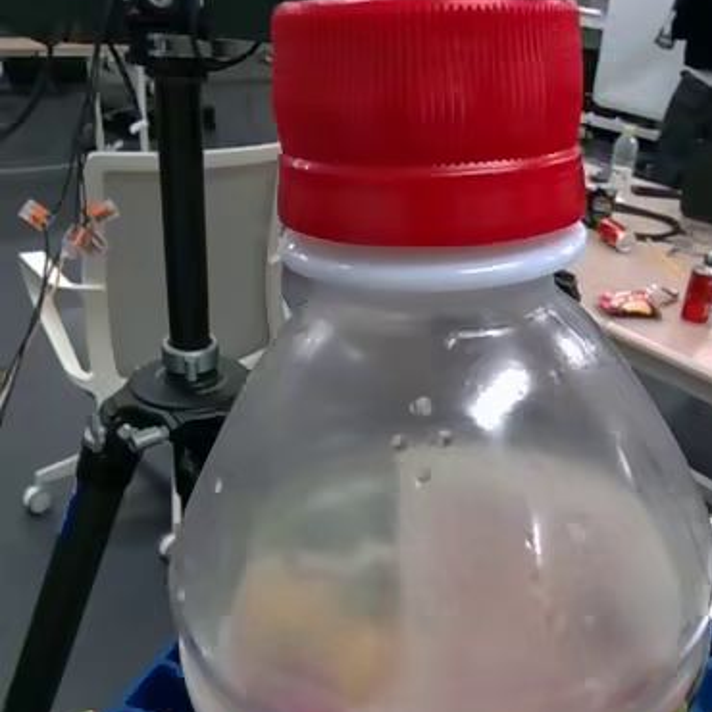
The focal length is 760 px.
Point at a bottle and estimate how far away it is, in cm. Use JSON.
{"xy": [624, 158], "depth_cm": 214.2}
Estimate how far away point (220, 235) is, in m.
1.618
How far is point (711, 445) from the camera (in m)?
2.499
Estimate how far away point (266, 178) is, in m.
1.628
